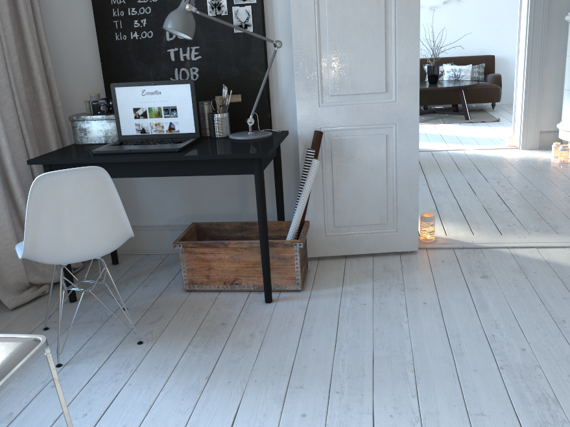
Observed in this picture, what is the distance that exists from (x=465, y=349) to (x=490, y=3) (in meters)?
8.47

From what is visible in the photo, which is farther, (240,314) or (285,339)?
(240,314)

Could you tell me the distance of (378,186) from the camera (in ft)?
10.6

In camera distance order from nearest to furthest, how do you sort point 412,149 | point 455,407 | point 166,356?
point 455,407, point 166,356, point 412,149

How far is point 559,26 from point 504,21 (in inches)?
157

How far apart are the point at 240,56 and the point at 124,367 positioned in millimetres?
1753

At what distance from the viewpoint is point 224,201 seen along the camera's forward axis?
3.50 m

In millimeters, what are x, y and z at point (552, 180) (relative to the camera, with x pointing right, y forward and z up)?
(2233, 4748, 276)

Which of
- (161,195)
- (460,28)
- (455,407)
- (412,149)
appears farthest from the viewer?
(460,28)

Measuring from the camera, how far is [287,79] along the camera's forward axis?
3230 millimetres

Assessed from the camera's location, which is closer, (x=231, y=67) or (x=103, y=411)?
(x=103, y=411)

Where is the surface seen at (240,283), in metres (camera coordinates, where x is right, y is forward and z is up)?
(-0.23, 2.97, -0.36)

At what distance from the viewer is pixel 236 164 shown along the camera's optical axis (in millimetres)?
2665

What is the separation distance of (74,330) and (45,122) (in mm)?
1179

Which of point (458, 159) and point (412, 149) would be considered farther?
point (458, 159)

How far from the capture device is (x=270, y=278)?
2807mm

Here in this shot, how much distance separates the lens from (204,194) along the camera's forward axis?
3501 mm

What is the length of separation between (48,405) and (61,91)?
6.56ft

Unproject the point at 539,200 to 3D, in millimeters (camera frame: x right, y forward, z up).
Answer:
(1891, 4215, 96)

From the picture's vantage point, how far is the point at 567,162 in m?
5.29

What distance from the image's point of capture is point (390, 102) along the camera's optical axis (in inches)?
122

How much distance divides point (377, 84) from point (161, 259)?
164cm

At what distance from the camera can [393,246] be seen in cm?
333
